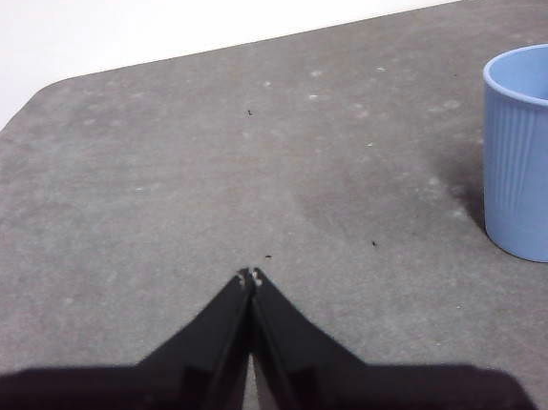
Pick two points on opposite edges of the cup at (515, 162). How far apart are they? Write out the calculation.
Actual size ~ 12.1 cm
Opposite edges: (515, 50), (515, 255)
Size in the image = 255 - 50 = 205 px
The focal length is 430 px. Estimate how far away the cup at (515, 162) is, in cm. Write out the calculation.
Distance = focal length * actual size / size in the image = 430 * 12.1 / 205 = 25.4 cm
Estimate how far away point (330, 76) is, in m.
0.551
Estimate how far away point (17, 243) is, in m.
0.371
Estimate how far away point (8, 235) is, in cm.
38.5
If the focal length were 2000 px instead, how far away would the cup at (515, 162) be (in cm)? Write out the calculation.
Distance = focal length * actual size / size in the image = 2000 * 12.1 / 205 = 118.0 cm
